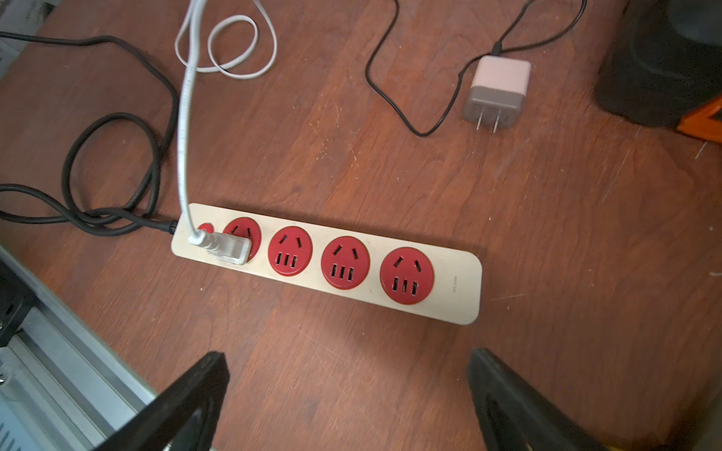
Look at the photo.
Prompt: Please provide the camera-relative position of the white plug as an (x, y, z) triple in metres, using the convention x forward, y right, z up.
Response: (0.184, -0.086, -0.017)

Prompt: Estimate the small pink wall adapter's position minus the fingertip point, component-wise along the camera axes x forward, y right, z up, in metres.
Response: (0.106, 0.118, 0.149)

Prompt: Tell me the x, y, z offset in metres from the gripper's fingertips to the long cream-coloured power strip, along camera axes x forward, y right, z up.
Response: (0.071, 0.073, 0.008)

